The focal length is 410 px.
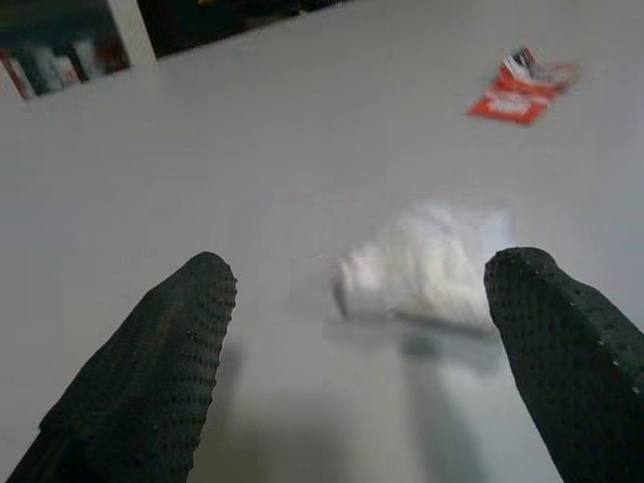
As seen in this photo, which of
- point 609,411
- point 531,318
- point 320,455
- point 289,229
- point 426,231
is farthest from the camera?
point 289,229

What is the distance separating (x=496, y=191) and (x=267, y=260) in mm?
141

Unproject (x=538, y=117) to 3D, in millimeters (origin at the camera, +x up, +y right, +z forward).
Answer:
(101, 170, 316)

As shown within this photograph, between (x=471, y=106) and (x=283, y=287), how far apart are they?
9.84 inches

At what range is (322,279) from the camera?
195 mm

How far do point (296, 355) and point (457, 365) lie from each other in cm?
6.2

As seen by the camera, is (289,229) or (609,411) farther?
(289,229)

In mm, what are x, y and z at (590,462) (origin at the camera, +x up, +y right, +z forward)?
(-35, 43, 65)

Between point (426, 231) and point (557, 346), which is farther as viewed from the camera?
point (426, 231)

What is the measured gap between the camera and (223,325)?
9.6cm

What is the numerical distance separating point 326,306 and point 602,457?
0.415ft

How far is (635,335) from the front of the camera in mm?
64

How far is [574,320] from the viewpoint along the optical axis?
6.9 centimetres

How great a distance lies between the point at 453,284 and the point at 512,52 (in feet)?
1.316

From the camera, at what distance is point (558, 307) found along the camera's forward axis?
0.073 metres

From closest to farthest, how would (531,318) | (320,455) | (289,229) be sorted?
(531,318)
(320,455)
(289,229)

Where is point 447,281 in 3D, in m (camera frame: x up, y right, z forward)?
(-0.014, 0.050, 0.162)

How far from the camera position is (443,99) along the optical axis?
35.9 cm

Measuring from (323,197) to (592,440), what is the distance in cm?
19.9

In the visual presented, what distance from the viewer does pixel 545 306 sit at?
0.077 meters

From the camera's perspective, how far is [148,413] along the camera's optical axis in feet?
0.201

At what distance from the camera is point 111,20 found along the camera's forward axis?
859 mm

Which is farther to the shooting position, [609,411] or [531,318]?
[531,318]
